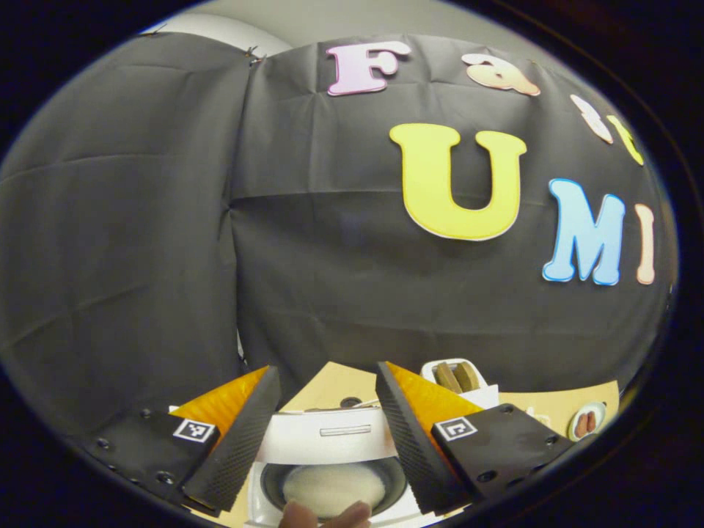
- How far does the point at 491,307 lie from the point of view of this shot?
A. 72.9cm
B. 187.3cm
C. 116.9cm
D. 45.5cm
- D.
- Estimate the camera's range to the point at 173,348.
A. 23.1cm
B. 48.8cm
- B.
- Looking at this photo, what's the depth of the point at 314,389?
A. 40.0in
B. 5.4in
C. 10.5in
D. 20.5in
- D.
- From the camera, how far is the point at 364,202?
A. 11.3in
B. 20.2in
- B.
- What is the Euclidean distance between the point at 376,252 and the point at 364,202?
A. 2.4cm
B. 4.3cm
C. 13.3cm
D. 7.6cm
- C.
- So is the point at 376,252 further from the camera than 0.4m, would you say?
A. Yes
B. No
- A.
